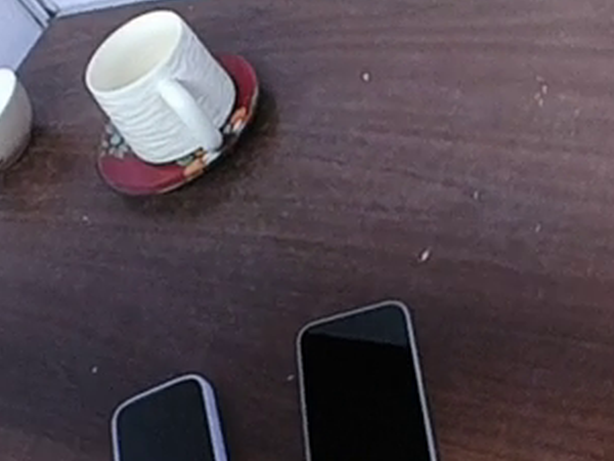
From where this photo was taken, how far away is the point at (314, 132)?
53.2 centimeters

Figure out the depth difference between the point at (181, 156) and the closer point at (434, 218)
11.4 centimeters

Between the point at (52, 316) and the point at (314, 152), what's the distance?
24.7 centimeters

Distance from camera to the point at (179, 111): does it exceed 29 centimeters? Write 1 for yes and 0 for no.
1

